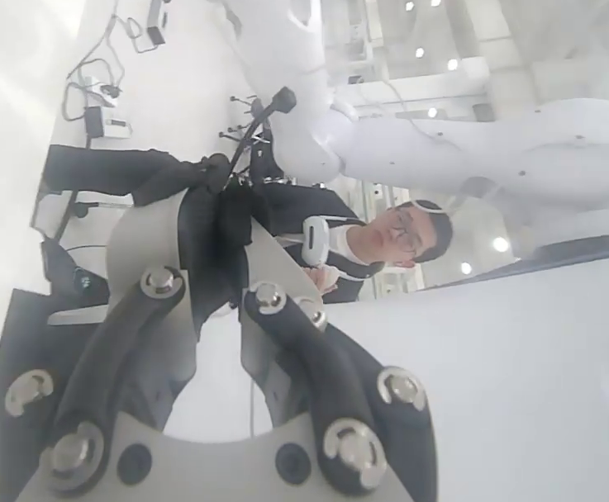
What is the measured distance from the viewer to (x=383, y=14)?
4429mm

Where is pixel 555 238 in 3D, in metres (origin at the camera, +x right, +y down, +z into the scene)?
(0.238, -0.020, 0.431)

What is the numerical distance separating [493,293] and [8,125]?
468 millimetres

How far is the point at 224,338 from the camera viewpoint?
385mm

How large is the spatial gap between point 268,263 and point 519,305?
306mm

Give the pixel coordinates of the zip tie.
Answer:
(258, 125)

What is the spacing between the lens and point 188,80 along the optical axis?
2641 millimetres

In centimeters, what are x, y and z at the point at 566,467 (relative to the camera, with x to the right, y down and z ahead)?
(15.9, 13.4, 30.3)

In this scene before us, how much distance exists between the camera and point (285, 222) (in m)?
1.264

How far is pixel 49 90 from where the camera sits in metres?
0.337

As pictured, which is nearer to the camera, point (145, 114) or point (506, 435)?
point (506, 435)

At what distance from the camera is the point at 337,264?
129.2 cm

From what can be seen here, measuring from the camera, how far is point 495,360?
13.27 inches

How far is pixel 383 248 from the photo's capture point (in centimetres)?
121.9

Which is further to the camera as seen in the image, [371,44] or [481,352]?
[371,44]

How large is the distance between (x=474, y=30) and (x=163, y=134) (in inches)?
142.28

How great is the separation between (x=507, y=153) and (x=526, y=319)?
17.9cm

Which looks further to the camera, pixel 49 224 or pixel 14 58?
pixel 49 224
